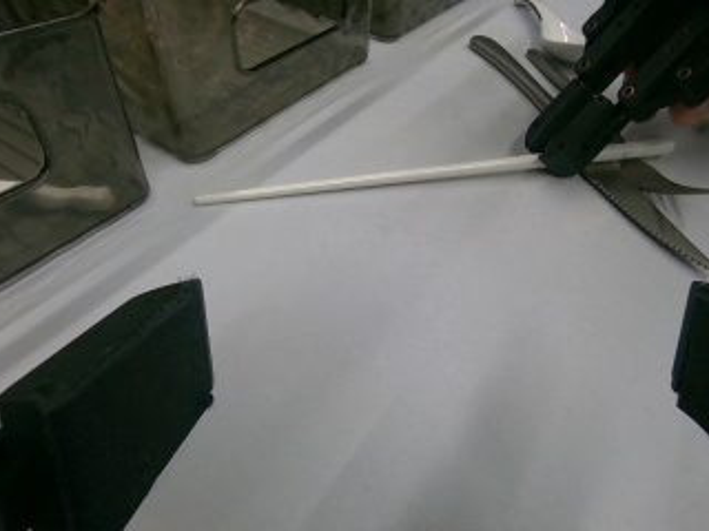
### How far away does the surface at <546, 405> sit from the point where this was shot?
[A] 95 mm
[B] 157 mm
B

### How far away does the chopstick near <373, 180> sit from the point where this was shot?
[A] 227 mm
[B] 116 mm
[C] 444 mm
A

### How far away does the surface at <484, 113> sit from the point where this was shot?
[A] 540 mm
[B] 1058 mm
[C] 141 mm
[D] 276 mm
D

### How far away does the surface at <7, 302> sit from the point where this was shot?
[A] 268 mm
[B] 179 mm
B

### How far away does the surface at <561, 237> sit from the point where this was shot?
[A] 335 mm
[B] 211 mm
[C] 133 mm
B

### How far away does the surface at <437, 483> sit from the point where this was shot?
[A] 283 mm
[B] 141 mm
B

